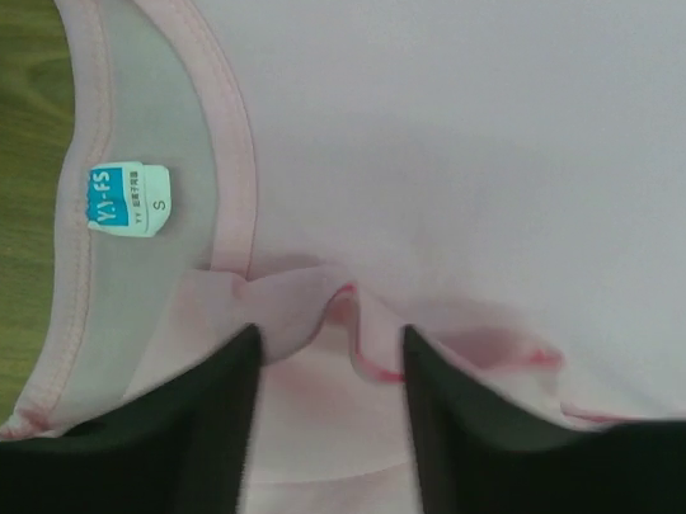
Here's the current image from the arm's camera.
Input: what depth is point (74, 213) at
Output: I'd estimate 179 mm.
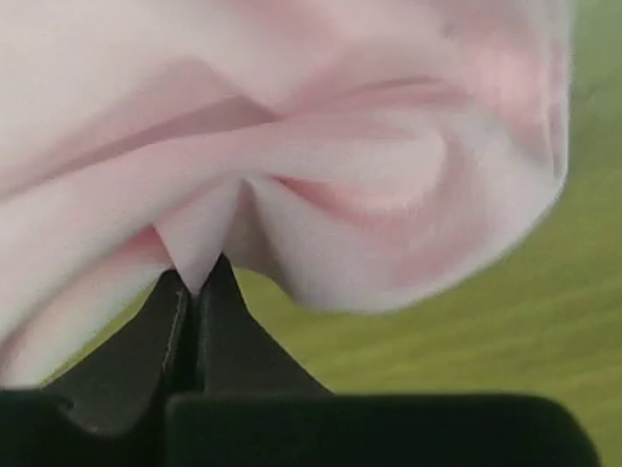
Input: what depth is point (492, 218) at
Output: I'd estimate 165 mm.
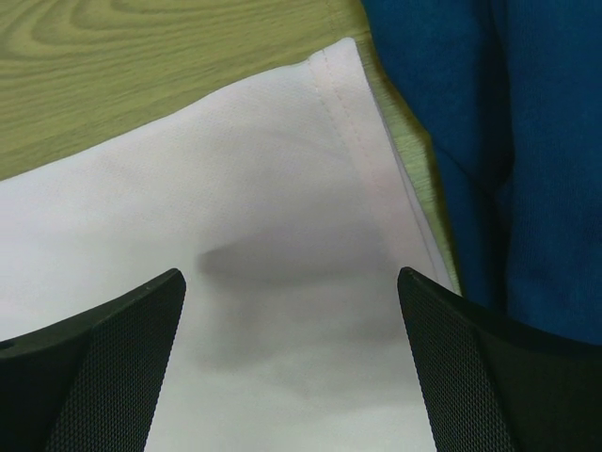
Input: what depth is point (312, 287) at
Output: I'd estimate 167 mm.
